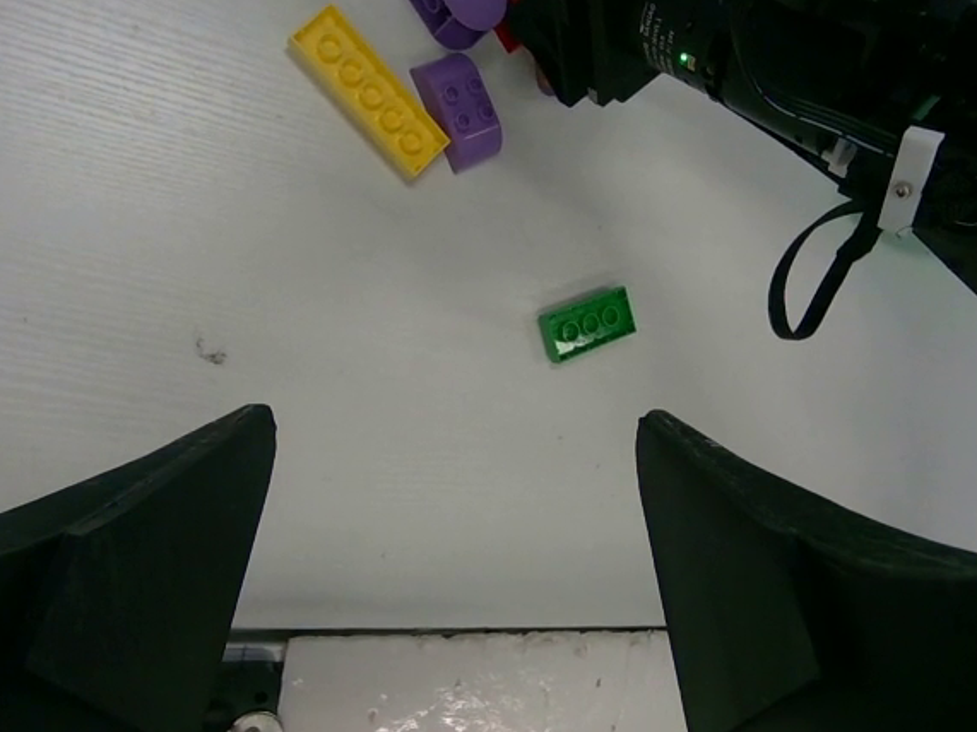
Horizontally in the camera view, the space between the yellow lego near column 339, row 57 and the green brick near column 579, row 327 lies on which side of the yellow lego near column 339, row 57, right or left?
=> Right
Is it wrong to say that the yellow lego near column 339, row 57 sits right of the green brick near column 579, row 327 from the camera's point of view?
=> Yes
